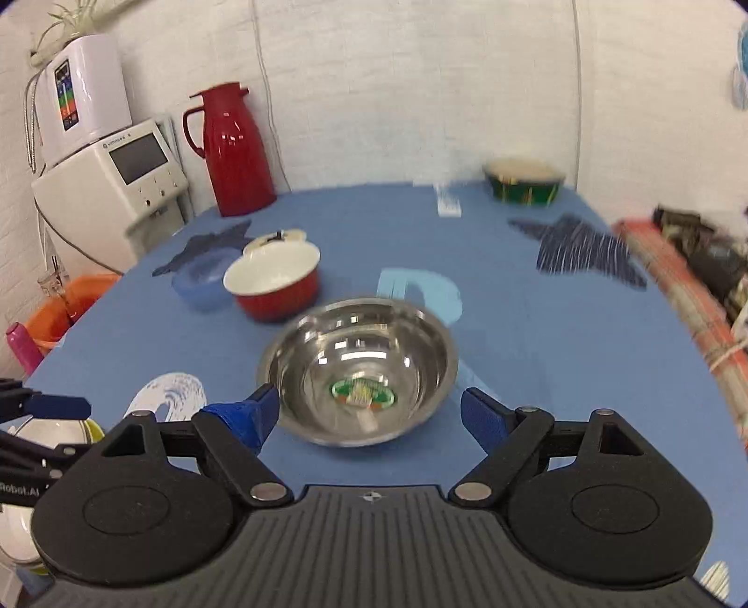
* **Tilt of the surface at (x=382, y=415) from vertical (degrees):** 87
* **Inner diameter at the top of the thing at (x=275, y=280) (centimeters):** 9.8
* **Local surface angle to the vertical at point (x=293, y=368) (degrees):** 40
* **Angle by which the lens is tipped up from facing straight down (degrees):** 54
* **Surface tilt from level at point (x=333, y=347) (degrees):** 35
